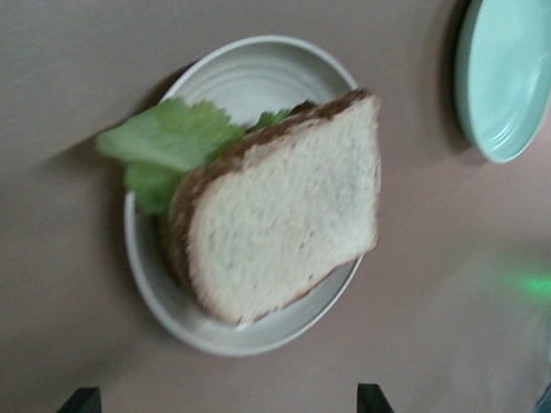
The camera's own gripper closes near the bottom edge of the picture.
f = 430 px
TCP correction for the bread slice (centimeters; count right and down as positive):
[1, -6]
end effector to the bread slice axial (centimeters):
7
